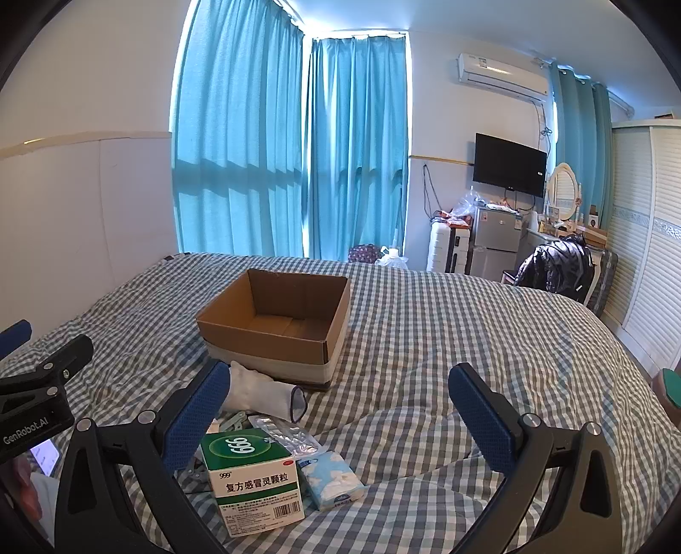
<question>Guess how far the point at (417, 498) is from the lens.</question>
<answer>Maybe 19.7 cm.</answer>
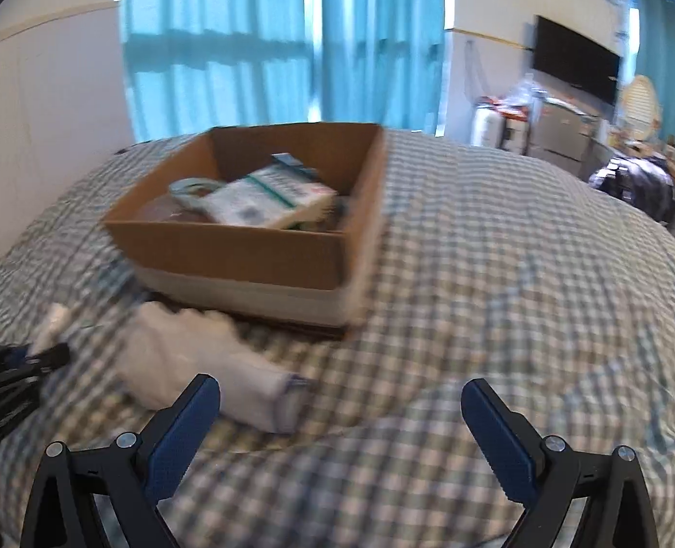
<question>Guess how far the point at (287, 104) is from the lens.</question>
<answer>Maybe 157.5 cm.</answer>
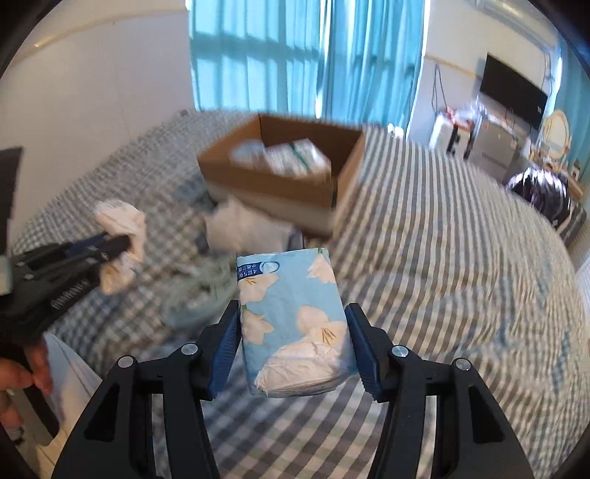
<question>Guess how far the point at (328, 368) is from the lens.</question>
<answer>Maybe 8.1 cm.</answer>
